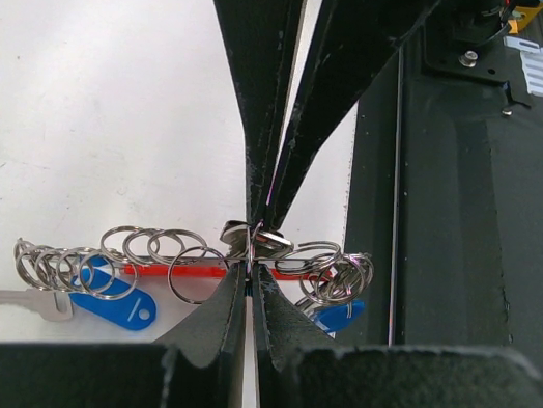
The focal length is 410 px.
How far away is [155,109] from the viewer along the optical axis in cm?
29.3

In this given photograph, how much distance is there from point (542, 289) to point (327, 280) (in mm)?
186

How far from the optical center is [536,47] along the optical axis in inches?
15.01

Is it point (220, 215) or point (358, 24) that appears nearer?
point (358, 24)

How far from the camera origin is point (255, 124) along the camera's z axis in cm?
10.4

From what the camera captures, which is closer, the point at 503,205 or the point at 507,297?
the point at 507,297

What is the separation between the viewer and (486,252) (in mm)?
264

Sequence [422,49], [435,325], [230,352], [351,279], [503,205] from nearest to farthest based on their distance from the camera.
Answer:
[230,352]
[351,279]
[435,325]
[503,205]
[422,49]

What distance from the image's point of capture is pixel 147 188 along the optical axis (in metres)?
0.26

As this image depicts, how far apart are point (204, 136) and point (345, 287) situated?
0.18 m

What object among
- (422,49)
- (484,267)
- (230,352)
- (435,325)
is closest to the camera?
(230,352)

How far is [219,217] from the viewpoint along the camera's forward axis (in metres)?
0.26

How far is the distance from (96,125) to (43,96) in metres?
0.05

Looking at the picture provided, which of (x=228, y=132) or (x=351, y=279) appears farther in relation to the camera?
(x=228, y=132)

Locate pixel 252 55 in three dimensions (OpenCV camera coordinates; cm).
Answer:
(-0.4, -3.2, 9.0)

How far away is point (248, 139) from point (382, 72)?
278 millimetres

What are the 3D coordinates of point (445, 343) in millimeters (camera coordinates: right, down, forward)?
(99, 79, 232)

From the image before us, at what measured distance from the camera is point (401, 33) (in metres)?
0.08

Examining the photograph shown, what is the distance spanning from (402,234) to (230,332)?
0.677ft

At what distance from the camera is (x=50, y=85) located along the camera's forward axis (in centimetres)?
29.2

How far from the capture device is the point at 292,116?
10.3cm

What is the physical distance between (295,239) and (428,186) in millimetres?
103

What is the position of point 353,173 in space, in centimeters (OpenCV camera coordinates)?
(5.8, -2.1, 29.1)
